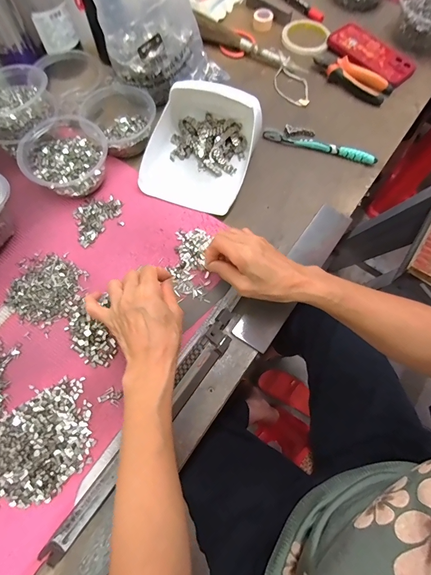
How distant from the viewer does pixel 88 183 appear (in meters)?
0.46

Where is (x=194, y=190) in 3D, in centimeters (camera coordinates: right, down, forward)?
(-3.2, -14.8, 48.7)

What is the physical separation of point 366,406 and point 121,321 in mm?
424

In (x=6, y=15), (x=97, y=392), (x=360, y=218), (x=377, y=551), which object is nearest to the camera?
(x=377, y=551)

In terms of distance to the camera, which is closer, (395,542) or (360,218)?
(395,542)

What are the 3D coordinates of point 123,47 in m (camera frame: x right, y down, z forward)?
(-0.142, -0.369, 0.491)

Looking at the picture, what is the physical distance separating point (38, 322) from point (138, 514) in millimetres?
255

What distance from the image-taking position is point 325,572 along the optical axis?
262 mm

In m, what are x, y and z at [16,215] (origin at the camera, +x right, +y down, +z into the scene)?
(-0.292, -0.105, 0.467)

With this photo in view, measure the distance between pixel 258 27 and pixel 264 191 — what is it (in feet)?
1.30

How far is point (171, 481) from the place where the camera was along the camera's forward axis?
0.960 feet

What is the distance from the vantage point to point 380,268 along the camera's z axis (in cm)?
104.4

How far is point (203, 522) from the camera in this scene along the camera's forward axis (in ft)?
1.64

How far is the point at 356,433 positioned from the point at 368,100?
57.7 cm

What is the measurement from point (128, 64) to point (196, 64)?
121 millimetres

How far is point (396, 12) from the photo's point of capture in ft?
2.18

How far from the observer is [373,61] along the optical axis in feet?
1.99

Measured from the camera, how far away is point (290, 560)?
38.7 centimetres

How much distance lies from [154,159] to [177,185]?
5.6 centimetres

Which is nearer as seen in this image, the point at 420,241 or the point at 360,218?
the point at 420,241

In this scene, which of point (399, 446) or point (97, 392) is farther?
point (399, 446)

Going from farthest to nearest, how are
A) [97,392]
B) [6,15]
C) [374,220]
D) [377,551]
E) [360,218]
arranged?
1. [360,218]
2. [374,220]
3. [6,15]
4. [97,392]
5. [377,551]

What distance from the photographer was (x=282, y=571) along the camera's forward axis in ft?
1.27
